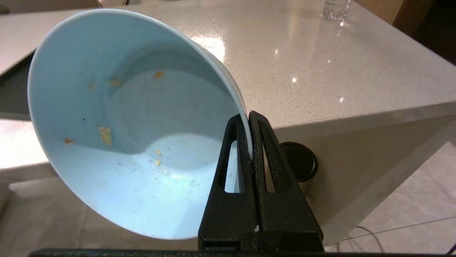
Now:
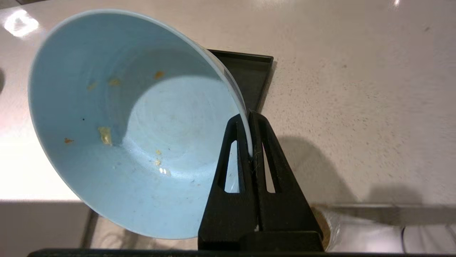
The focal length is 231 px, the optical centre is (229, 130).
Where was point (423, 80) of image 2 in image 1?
[306, 56]
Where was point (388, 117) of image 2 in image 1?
[288, 76]
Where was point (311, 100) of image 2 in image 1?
[230, 70]
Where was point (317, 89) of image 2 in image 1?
[234, 64]
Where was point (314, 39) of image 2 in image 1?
[228, 38]
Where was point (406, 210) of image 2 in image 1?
[312, 126]
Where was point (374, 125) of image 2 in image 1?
[280, 80]
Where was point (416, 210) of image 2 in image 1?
[319, 125]
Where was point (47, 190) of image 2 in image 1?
out of view
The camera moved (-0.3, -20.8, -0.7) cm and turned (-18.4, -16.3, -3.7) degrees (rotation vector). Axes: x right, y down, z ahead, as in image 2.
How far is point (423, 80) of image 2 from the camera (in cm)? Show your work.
Match in image 1: (306, 56)
Lens distortion: small
Corrected for the turn = (306, 56) rotated by (18.4, 16.3, 3.7) degrees = (425, -53)
Shift in y = -53 - 80 = -133 px
Pixels from centre = -53 - 130 = -183 px
Depth = (focal length * move down - pixels from centre * move ahead) / shift = (231 * (-20.8) - (-183) * (-0.7)) / (-133) = (-4804.8 - 128.1) / (-133) = -4932.9 / (-133) = 37.1 cm
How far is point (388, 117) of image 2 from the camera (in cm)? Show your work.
Match in image 1: (288, 76)
Lens distortion: small
Corrected for the turn = (288, 76) rotated by (18.4, 16.3, 3.7) degrees = (390, -19)
Shift in y = -19 - 117 = -136 px
Pixels from centre = -19 - 130 = -149 px
Depth = (focal length * move down - pixels from centre * move ahead) / shift = (231 * (-20.8) - (-149) * (-0.7)) / (-136) = (-4804.8 - 104.3) / (-136) = -4909.1 / (-136) = 36.1 cm
